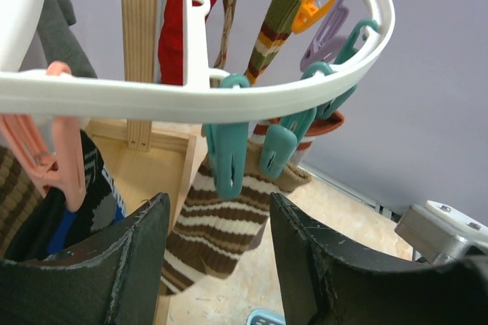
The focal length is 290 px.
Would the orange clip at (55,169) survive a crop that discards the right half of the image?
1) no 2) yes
2) yes

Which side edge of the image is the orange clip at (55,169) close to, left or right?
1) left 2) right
1) left

